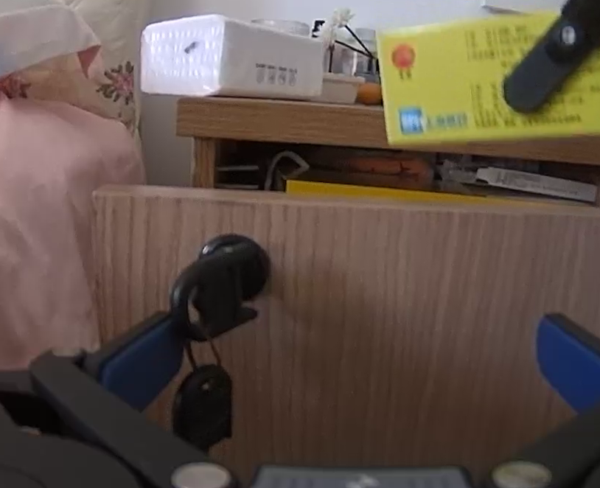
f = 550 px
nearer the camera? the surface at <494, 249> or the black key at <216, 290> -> the black key at <216, 290>
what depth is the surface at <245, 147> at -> about 43.3 cm
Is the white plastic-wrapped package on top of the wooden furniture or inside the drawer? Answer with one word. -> Top
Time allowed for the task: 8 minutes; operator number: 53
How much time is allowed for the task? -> 8 minutes
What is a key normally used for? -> A key is normally used to open or close a lock.
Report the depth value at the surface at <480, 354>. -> about 19.3 cm
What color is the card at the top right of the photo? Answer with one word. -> Yellow
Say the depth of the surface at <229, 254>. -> about 15.7 cm
